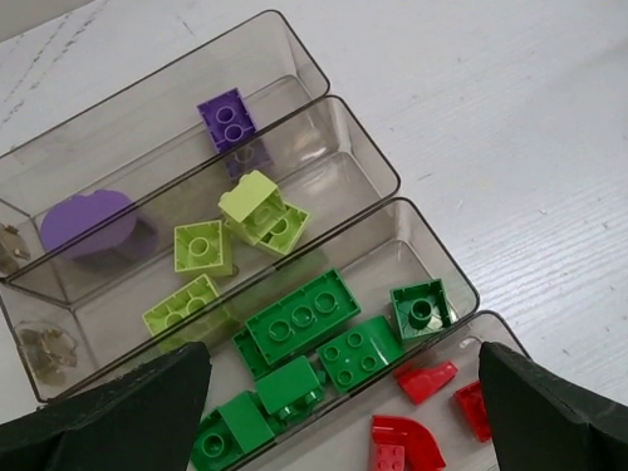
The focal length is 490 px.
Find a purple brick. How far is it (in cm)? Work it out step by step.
Position in the image: (225, 116)
Endpoints: (208, 130), (247, 111)
Apparent span = √((247 − 208)² + (130 − 111)²) = 43 px
Physical span ≈ 2.9 cm
Distance = focal length × physical span / apparent span = 490 × 2.9 / 43 = 33.0 cm
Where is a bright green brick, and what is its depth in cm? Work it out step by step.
Position in the image: (368, 348)
Endpoints: (327, 373), (393, 333)
Apparent span = √((393 − 327)² + (373 − 333)²) = 77 px
Physical span ≈ 4.5 cm
Distance = focal length × physical span / apparent span = 490 × 4.5 / 77 = 28.6 cm
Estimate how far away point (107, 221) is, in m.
0.281
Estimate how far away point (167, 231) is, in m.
0.321
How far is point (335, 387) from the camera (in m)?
0.284
